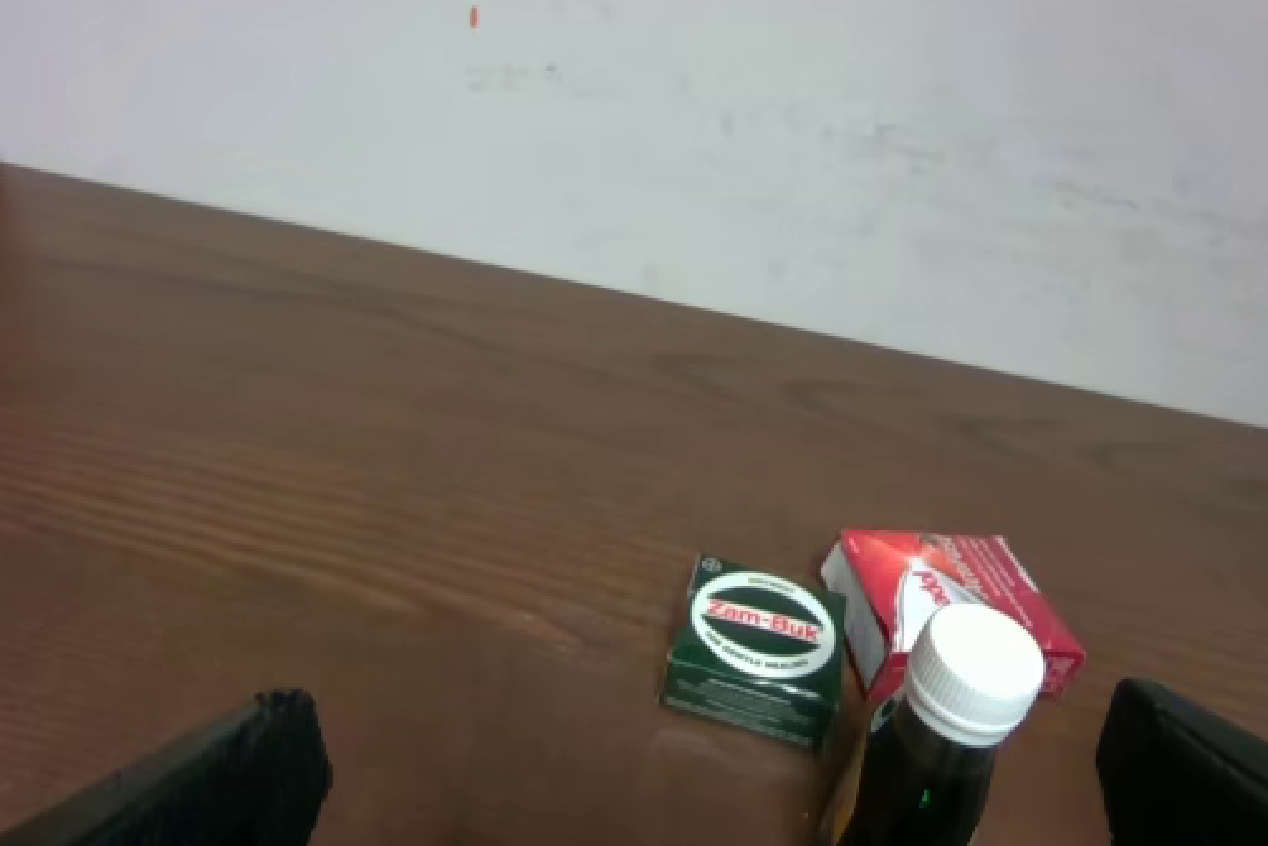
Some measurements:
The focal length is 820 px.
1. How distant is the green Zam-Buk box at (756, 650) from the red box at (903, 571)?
About 7.7 centimeters.
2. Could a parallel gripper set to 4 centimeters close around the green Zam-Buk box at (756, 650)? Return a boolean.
False
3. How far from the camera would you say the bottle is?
About 20.6 centimeters.
